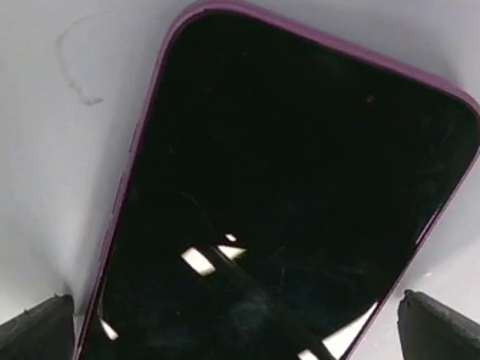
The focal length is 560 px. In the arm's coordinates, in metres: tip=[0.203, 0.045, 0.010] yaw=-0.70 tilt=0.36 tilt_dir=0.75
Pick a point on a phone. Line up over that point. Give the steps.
Phone: pixel (298, 157)
Where the gripper would land: (234, 306)
Gap right in the picture ≈ 0.014 m
Gap up in the picture ≈ 0.045 m
Picture right, in the arm's axes = (cos(yaw), sin(yaw)) = (cos(-0.70), sin(-0.70)) = (0.765, -0.644)
Picture up, in the arm's axes = (-sin(yaw), cos(yaw)) = (0.644, 0.765)
Move = gap right × picture right + gap up × picture up = 0.014 × (0.765, -0.644) + 0.045 × (0.644, 0.765) = (0.040, 0.025) m
Goal = tip + move = (0.203, 0.045) + (0.040, 0.025) = (0.243, 0.070) m
Length of the move = √(0.040² + 0.025²) = 0.047 m
Lined up before moving (within 0.02 m)? 0.047 ≥ 0.02, so no
